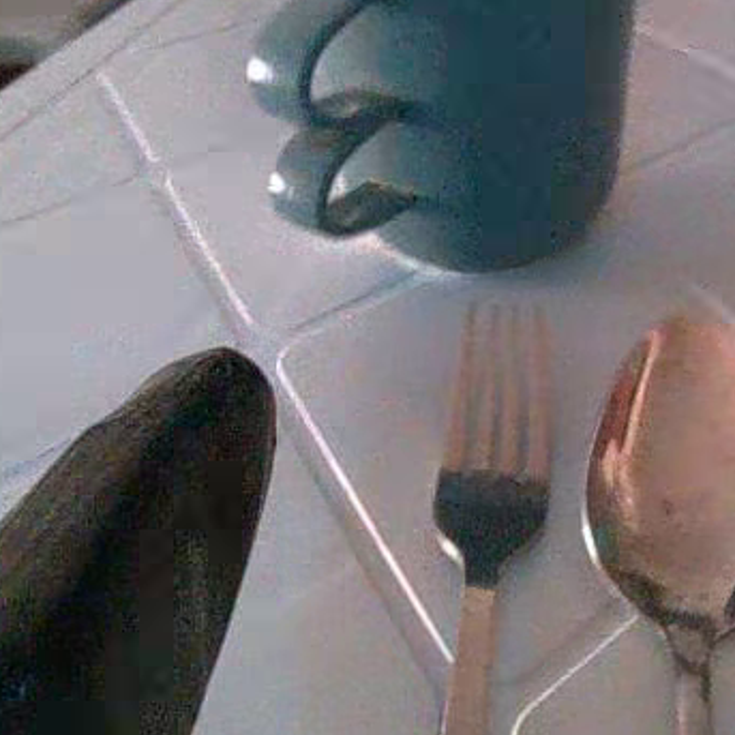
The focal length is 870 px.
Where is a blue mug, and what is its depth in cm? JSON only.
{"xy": [446, 63], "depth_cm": 16.8}
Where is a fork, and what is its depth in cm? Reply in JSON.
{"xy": [493, 474], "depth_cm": 16.9}
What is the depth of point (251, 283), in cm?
22.4
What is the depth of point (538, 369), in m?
0.194
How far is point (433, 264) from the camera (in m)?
0.209
